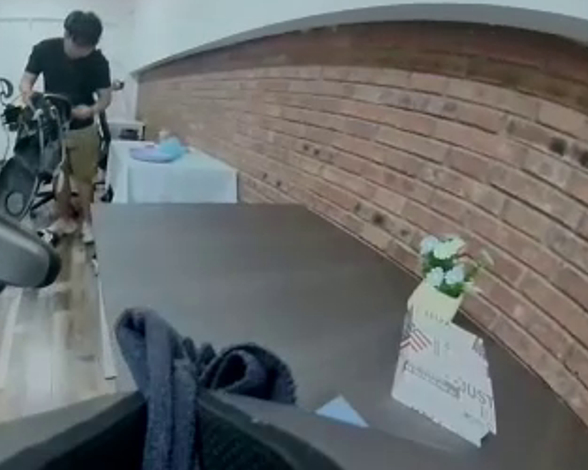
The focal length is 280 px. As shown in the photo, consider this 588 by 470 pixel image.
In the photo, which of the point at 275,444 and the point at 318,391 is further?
the point at 318,391

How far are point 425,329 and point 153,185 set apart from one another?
120.3cm

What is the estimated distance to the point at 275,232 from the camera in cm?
83.1

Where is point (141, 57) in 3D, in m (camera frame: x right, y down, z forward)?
(-1.458, -1.988, 2.489)

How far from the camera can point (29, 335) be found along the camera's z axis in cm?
85.9

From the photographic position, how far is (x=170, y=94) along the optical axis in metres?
2.29

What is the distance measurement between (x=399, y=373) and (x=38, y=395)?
1.20 metres

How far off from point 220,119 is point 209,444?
179.0 centimetres

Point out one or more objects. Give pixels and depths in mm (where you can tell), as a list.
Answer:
- small flower pot (438,273)
- cloth (170,410): 80 mm
- notebook (339,414)

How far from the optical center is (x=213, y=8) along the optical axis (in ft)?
4.42

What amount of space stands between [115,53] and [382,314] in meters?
4.10

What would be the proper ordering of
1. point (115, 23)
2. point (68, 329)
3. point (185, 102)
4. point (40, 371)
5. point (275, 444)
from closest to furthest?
point (275, 444)
point (40, 371)
point (68, 329)
point (185, 102)
point (115, 23)

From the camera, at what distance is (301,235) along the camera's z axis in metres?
0.86

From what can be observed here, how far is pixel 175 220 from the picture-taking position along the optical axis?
706 mm

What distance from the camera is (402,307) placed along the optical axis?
0.67 meters

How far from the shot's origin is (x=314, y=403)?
35.1 centimetres

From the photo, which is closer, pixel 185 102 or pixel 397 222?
pixel 397 222

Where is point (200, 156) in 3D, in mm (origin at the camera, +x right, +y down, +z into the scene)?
(-537, -481, 1620)
